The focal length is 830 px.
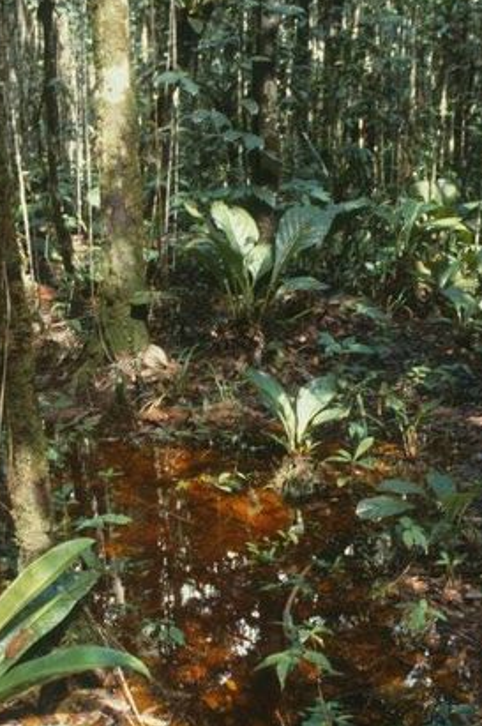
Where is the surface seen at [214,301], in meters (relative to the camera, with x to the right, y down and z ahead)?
(-0.21, -0.48, 6.50)

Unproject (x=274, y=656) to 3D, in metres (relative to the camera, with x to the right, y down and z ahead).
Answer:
(0.11, 0.99, 2.73)

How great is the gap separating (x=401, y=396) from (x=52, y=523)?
2.94 meters

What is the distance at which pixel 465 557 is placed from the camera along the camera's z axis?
137 inches

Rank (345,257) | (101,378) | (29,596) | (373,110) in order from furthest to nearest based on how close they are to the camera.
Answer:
(373,110) > (345,257) > (101,378) > (29,596)

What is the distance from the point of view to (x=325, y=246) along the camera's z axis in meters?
7.33

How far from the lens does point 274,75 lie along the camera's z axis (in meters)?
6.62

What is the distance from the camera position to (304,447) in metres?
4.48

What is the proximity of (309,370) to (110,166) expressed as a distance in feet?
6.22

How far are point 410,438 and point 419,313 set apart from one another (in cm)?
253

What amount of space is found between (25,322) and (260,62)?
4514mm

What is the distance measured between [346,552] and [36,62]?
10.5 metres

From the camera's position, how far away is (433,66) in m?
12.7

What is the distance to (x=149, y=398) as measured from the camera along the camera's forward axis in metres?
5.27

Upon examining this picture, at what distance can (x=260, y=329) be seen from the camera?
5.97m

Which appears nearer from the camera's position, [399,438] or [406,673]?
[406,673]

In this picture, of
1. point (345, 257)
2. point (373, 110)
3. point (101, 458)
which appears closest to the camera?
point (101, 458)

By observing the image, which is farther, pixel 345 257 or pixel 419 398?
pixel 345 257

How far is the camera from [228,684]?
2780mm

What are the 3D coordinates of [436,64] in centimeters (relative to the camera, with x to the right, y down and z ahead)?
(285, -433, 1256)

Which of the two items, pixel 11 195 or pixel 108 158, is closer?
pixel 11 195

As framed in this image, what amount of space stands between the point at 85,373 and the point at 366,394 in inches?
72.5

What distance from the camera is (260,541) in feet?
12.2
